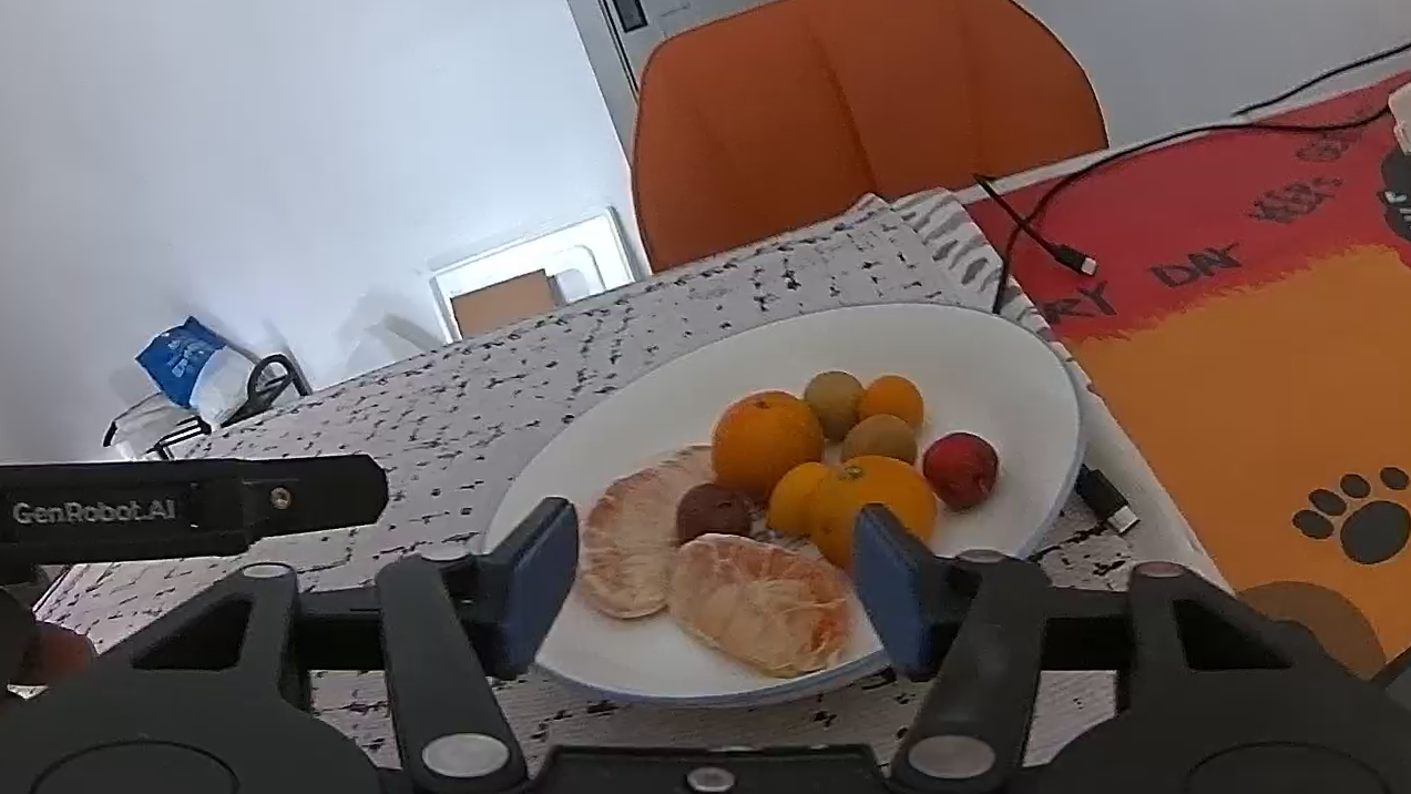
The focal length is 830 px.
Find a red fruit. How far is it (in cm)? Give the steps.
Pixel: (961, 466)
Opposite edges: (942, 437), (985, 500)
Size in pixels = √((985 − 942)² + (500 − 437)²) = 76 px
Physical size ≈ 2.4 cm
Distance from the camera = focal length × physical size / size in pixels = 830 × 2.4 / 76 = 26.2 cm
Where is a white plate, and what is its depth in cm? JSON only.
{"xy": [985, 375], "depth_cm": 28.5}
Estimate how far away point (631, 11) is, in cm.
166.1
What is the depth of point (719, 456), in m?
0.294
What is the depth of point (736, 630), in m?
0.226
